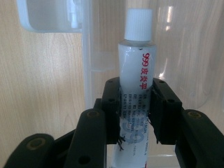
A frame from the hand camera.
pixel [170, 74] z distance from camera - 22.3 centimetres
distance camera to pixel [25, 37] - 20.1 centimetres
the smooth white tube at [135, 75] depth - 8.6 centimetres
